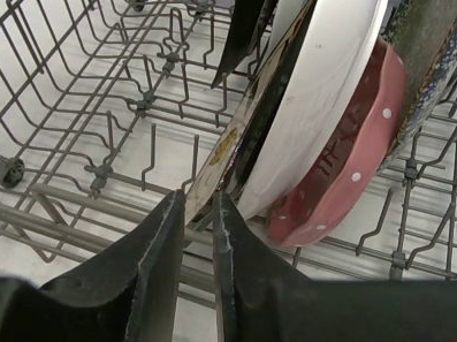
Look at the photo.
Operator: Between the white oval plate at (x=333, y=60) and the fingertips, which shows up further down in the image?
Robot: The fingertips.
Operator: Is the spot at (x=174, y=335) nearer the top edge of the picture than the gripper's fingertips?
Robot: No.
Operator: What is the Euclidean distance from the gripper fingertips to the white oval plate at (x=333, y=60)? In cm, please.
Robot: Around 10.4 centimetres.
